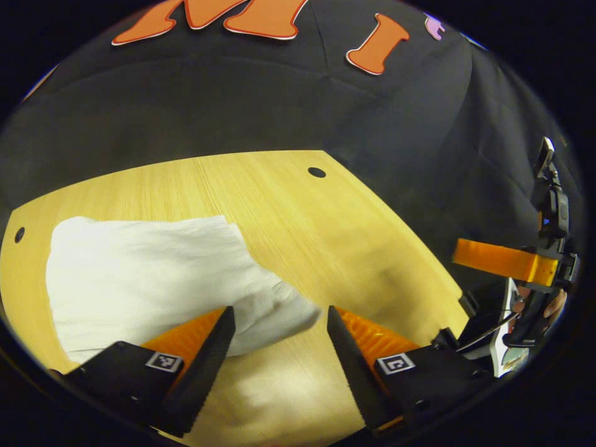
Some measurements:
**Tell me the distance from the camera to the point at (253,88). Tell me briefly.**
Estimated at 38.5 centimetres.

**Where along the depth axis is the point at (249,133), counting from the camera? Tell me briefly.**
Roughly 51.1 centimetres.

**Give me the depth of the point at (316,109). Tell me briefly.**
Somewhere near 54.2 centimetres.

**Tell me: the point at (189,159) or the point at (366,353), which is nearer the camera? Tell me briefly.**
That's the point at (366,353).

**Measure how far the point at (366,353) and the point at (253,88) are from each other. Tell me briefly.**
That's roughly 56.8 centimetres.

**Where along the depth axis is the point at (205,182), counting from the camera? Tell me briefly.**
The depth is 45.8 centimetres.

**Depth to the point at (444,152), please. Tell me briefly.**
Roughly 49.8 centimetres from the viewpoint.

